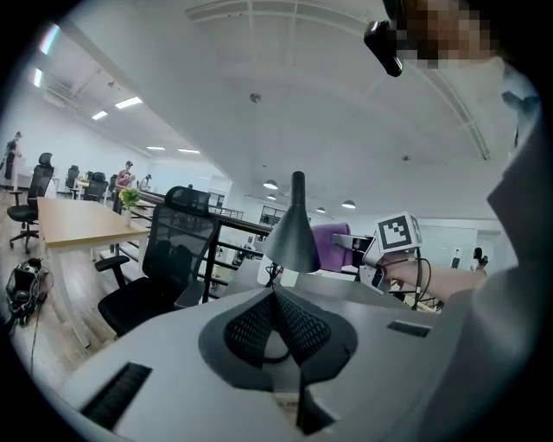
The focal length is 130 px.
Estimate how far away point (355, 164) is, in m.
3.461
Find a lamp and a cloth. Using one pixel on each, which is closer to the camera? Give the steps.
Lamp: at (294, 237), depth ≈ 27.0 cm
Cloth: at (328, 248), depth ≈ 32.1 cm
Compare the depths: 27.0 < 32.1
Closer to the camera: lamp
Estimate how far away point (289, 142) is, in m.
3.334
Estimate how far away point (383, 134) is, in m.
2.087
